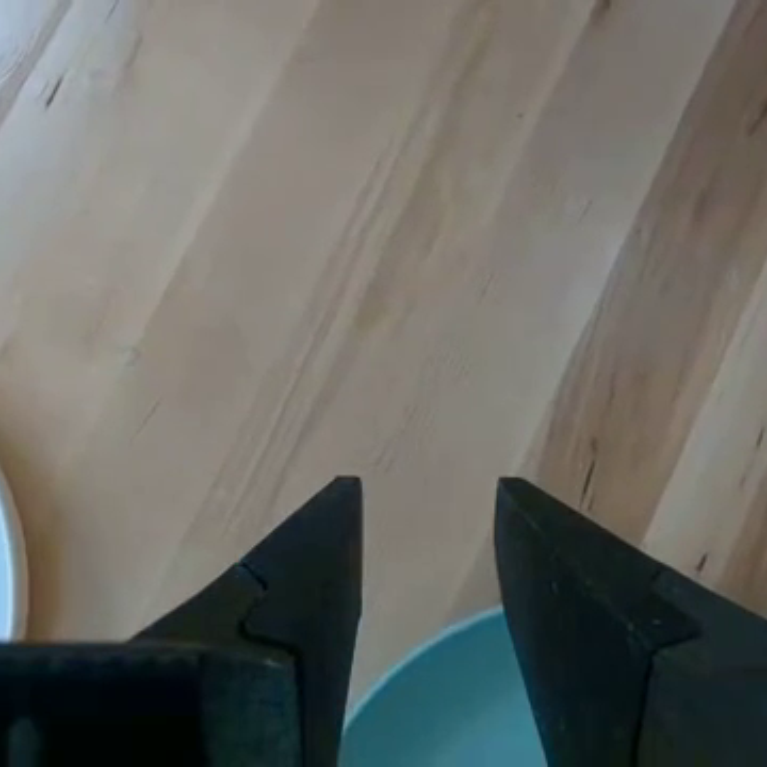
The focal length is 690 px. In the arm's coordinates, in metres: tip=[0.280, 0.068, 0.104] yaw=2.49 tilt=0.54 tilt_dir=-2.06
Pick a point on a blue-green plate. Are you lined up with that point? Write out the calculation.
Blue-green plate: pixel (444, 714)
Spot straight below the gripper: (442, 516)
Offset right in the image ≈ 0.000 m
Offset up in the image ≈ -0.059 m
Image right, in the arm's axes = (cos(yaw), sin(yaw)) = (cos(2.49), sin(2.49)) = (-0.795, 0.606)
Image up, in the arm's axes = (-sin(yaw), cos(yaw)) = (-0.606, -0.795)
Move = offset right * image right + offset up * image up = 0.000 * (-0.795, 0.606) + (-0.059) * (-0.606, -0.795) = (0.036, 0.047) m
New position = tip + move = (0.280, 0.068) + (0.036, 0.047) = (0.316, 0.115) m
Length of the move = sqrt(0.036^2 + 0.047^2) = 0.059 m
Lined up (within 0.02 m)? 0.059 >= 0.02, so no
